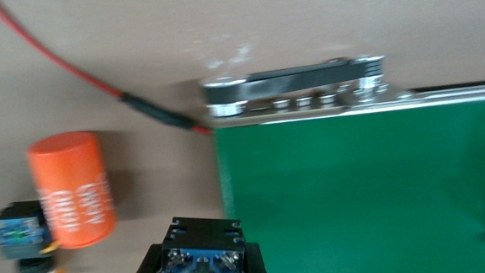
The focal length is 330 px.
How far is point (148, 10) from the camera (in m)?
0.235
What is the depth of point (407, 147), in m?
0.208
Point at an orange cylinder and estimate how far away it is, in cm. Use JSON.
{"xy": [65, 160], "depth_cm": 23.0}
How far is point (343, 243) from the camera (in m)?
0.230
